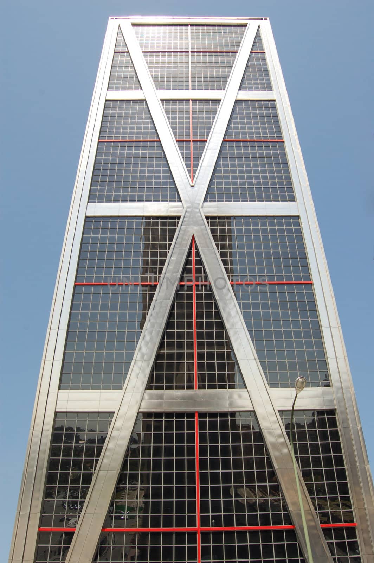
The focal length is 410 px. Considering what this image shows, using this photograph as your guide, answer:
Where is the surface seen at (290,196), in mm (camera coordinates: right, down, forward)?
(9573, -7856, 37406)

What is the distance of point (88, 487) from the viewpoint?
25.4 m

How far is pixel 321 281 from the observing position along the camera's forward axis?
32.8m

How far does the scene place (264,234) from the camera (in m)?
35.2

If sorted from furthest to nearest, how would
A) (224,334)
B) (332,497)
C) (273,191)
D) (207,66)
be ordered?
(207,66), (273,191), (224,334), (332,497)

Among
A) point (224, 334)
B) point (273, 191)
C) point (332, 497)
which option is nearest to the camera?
point (332, 497)

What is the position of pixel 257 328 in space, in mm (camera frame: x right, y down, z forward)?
(5361, 3578, 30719)

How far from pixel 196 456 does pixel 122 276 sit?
1483 cm

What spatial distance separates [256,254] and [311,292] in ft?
18.0

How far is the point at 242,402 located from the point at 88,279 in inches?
608

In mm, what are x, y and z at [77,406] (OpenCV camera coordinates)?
(-7500, 8587, 27891)

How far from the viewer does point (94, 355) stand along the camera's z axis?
97.8 ft

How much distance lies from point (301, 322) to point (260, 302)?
348 centimetres

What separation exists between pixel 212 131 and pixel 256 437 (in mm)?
28798

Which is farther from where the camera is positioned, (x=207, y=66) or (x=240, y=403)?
(x=207, y=66)

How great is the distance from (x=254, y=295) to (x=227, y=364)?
19.8ft

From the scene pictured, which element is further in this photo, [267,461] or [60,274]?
[60,274]

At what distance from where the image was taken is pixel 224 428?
2720cm

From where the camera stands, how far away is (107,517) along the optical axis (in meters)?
24.8

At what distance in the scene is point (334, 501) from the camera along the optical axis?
25125 mm

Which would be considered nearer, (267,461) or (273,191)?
(267,461)

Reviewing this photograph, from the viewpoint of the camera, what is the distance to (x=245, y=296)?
3203 cm

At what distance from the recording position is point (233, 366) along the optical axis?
29.4 metres
